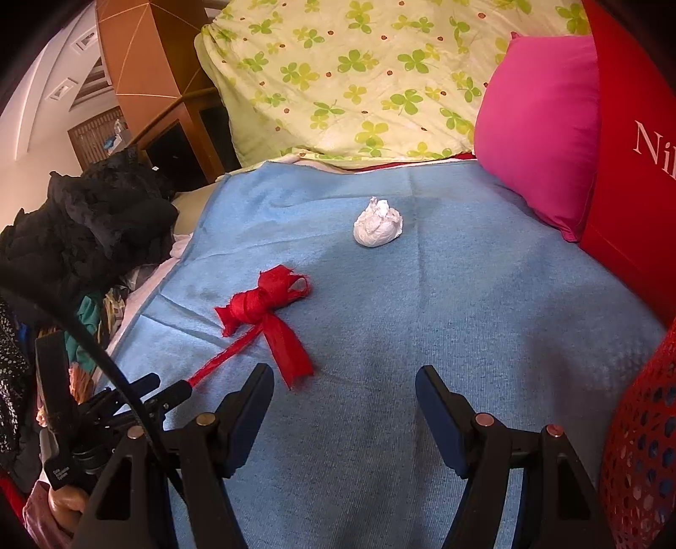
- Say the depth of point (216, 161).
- Depth: 0.789 metres.
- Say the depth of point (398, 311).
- Depth: 0.237 metres.
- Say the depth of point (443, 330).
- Depth: 0.206 metres.
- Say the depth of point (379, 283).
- Depth: 0.270 metres.
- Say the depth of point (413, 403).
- Depth: 0.172 metres.
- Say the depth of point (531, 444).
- Depth: 0.061 metres.
